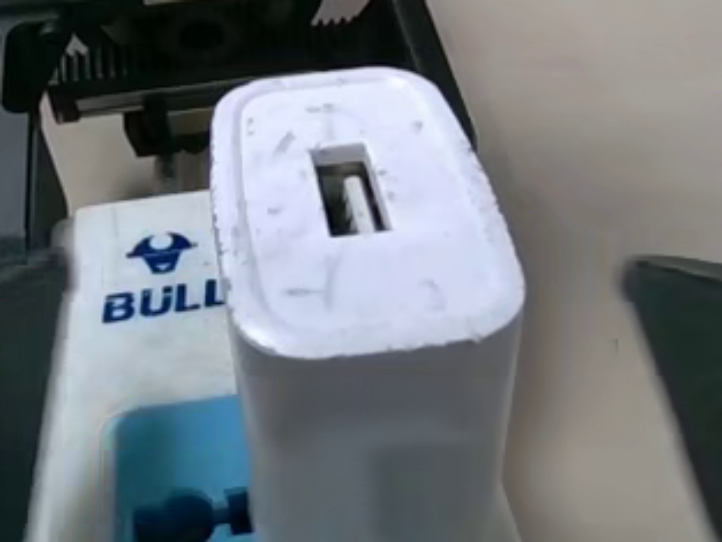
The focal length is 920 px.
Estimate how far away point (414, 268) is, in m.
0.07
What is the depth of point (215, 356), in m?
0.12
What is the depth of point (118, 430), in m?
0.11
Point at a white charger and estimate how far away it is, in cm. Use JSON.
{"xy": [367, 333], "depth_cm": 7.0}
